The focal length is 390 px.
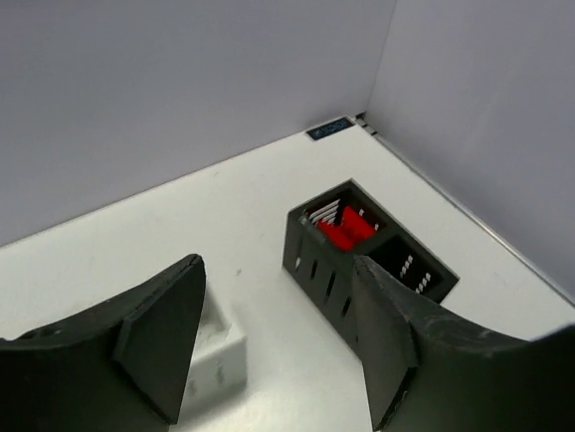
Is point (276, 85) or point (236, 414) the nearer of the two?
point (236, 414)

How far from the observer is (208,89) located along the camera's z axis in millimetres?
591

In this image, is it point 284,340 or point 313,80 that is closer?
point 284,340

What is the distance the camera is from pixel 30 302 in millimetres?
517

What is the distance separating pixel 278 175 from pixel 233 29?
0.252 m

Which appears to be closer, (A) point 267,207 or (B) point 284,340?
(B) point 284,340

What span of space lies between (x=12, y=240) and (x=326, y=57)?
0.580 meters

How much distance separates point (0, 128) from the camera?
1.517 ft

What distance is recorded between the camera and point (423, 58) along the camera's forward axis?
69.1cm

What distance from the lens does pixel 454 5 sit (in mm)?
607

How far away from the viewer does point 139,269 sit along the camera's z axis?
22.11 inches

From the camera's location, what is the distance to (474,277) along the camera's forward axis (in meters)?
0.598

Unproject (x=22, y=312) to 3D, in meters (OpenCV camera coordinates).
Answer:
(-0.347, 0.125, 0.507)

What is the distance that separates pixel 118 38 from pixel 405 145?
0.566 metres

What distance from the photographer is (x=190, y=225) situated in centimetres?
61.8

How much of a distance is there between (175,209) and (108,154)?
0.424 ft

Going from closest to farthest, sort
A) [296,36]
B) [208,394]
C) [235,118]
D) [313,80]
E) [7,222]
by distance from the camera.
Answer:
[208,394]
[7,222]
[296,36]
[235,118]
[313,80]

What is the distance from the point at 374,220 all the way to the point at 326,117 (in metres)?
0.366

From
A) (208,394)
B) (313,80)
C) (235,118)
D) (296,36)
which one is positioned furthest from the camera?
(313,80)

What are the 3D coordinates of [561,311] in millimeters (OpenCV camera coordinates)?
(410, 142, 573)

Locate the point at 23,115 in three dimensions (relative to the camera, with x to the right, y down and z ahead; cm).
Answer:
(-31.6, -12.0, 46.7)

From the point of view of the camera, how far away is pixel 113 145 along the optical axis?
0.564m

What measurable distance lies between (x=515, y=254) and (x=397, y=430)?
67.7 cm
